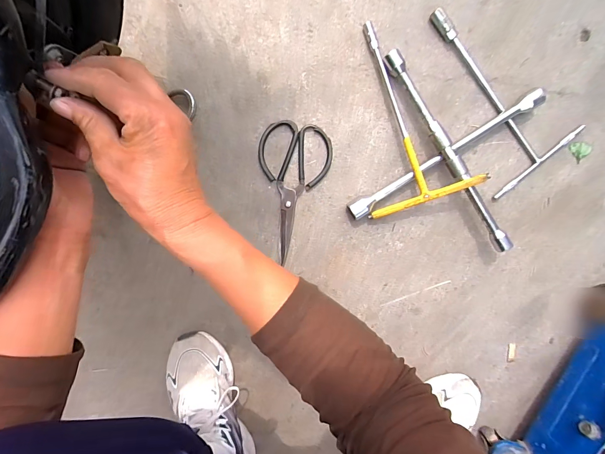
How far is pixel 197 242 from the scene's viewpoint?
0.237 metres

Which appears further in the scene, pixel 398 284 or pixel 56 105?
pixel 398 284

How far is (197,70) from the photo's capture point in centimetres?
48.5

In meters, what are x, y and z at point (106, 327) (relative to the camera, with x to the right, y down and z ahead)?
(-0.322, 0.165, 0.523)

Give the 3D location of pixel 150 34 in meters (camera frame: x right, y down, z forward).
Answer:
(-0.226, -0.287, 0.475)

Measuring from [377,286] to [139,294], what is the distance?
1.282 feet

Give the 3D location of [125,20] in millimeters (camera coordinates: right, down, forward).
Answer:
(-261, -305, 471)

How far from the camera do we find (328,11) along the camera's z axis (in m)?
0.484

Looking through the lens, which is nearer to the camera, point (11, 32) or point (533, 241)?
point (11, 32)

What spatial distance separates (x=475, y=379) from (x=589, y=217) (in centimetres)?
33.6

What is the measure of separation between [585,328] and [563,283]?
0.074 meters

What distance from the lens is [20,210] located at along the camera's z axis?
0.196m

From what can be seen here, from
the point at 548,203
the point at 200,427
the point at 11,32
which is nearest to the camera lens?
the point at 11,32

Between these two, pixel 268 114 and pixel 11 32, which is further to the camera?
pixel 268 114

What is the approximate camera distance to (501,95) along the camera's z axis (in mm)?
496

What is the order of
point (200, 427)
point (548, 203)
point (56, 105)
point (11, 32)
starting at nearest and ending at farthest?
point (11, 32) → point (56, 105) → point (200, 427) → point (548, 203)

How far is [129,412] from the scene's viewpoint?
54.0 centimetres

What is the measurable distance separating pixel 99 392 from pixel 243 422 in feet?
0.818

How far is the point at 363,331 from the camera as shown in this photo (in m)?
0.268

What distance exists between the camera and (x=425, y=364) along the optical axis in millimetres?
558

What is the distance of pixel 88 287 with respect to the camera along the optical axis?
1.689 feet

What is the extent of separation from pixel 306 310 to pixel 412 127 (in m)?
0.382

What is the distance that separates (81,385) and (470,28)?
0.863 meters
